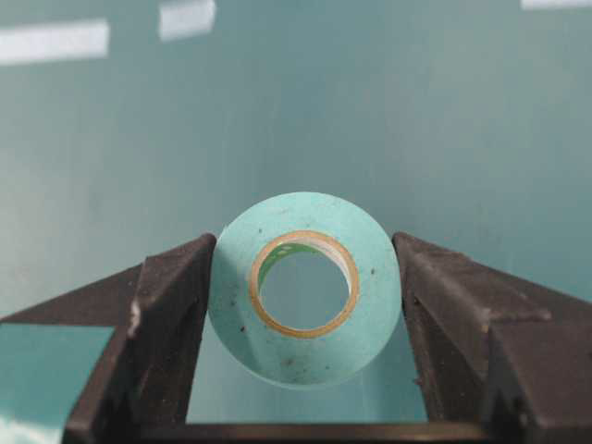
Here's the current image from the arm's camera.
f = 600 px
What's the range from the camera to the tape seen at (305, 289)?
24 centimeters

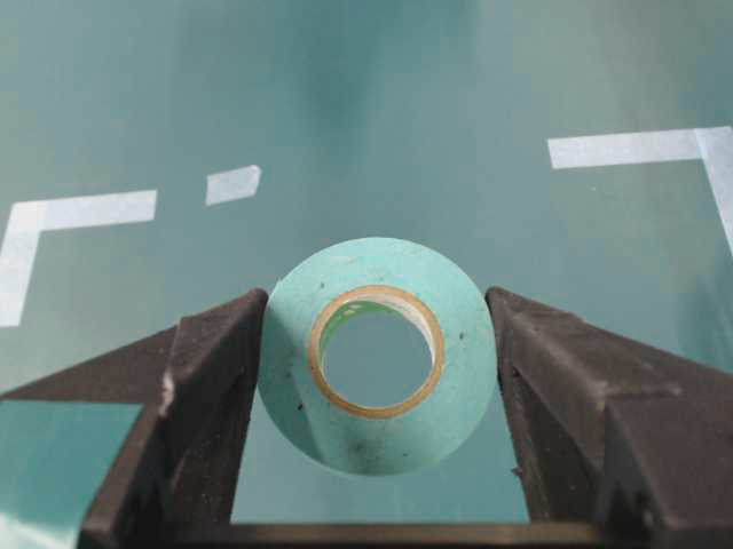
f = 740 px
What's the range from the camera to the spot at (714, 480)?
8 centimeters

